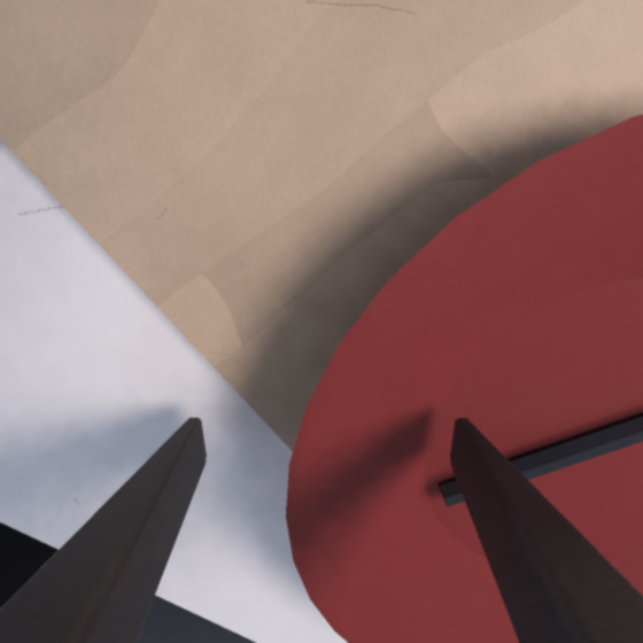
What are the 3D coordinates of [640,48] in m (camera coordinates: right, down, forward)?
(0.071, -0.061, 0.091)

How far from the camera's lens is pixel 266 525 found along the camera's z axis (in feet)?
0.476

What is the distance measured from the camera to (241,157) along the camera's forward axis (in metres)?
0.095

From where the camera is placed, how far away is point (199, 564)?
0.495ft

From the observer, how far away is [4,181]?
0.097 metres

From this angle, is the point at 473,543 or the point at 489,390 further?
the point at 473,543

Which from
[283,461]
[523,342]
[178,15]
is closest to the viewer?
[178,15]

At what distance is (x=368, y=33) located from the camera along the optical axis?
87 mm

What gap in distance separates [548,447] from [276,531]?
0.096 metres

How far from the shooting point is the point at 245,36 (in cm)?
8.6

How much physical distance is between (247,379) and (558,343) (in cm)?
8.9

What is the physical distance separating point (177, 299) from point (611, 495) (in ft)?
0.510

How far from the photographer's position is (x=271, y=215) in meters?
0.100

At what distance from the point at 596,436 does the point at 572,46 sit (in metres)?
0.105

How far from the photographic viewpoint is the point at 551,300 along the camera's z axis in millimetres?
109

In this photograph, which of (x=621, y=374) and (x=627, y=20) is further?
(x=621, y=374)

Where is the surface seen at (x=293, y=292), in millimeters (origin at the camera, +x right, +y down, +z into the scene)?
(-7, -8, 108)
